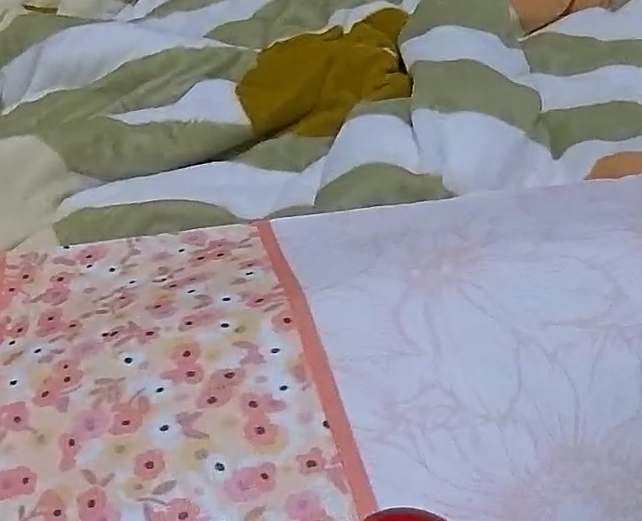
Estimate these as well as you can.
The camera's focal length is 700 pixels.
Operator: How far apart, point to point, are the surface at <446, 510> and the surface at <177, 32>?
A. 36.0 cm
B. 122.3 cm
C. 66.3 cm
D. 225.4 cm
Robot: C.
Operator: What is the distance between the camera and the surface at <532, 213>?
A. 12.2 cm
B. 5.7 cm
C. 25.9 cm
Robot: C.
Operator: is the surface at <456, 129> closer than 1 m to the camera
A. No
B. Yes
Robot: B.
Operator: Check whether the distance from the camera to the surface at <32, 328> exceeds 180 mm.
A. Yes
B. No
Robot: A.
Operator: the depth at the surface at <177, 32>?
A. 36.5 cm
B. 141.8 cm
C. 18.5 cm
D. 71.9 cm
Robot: D.
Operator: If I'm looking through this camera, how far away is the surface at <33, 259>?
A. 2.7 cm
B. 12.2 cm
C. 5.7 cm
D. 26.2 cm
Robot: D.
